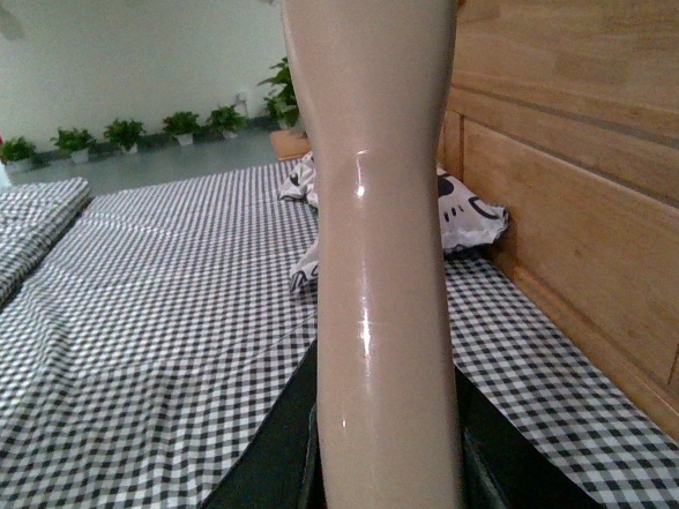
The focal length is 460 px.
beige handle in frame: yep
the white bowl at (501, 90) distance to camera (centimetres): can't see any white bowl
